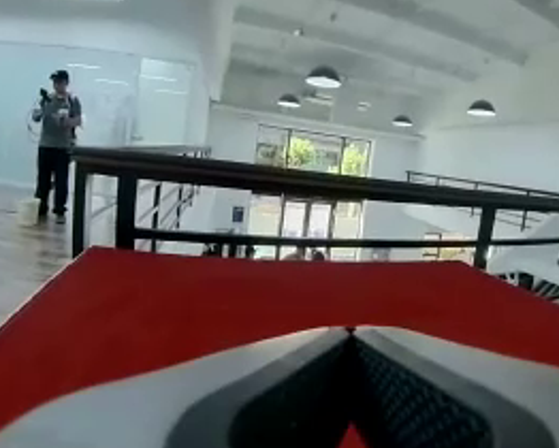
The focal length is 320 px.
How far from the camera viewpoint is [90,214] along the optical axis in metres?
1.016

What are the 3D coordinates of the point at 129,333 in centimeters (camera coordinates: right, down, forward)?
(-25.0, 18.5, 52.6)

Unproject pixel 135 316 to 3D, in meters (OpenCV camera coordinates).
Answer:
(-0.261, 0.171, 0.580)

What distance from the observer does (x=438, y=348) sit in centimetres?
9.1

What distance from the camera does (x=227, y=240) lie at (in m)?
1.078

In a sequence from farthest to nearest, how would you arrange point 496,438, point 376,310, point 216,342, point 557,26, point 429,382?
point 557,26 > point 376,310 > point 216,342 > point 429,382 > point 496,438

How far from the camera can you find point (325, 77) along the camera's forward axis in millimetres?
4191

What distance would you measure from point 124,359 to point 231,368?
45.7 cm

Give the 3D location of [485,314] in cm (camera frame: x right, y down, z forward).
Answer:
(47.2, 23.2, 66.4)

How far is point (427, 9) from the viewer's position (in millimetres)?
3861

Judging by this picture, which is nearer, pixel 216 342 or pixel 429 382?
pixel 429 382

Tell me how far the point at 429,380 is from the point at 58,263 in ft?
10.321

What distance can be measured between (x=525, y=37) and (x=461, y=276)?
5.508 meters

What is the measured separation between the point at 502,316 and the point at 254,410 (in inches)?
31.47

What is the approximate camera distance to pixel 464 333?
587 mm

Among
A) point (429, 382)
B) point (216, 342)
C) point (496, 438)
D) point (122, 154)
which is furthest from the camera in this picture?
point (122, 154)

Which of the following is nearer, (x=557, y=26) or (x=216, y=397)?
(x=216, y=397)

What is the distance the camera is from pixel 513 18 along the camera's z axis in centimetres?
337.8

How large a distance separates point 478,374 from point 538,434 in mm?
26

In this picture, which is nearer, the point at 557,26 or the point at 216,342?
the point at 216,342

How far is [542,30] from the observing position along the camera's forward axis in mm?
3408

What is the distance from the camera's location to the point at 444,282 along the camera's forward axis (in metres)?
0.867

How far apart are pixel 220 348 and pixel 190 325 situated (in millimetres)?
89
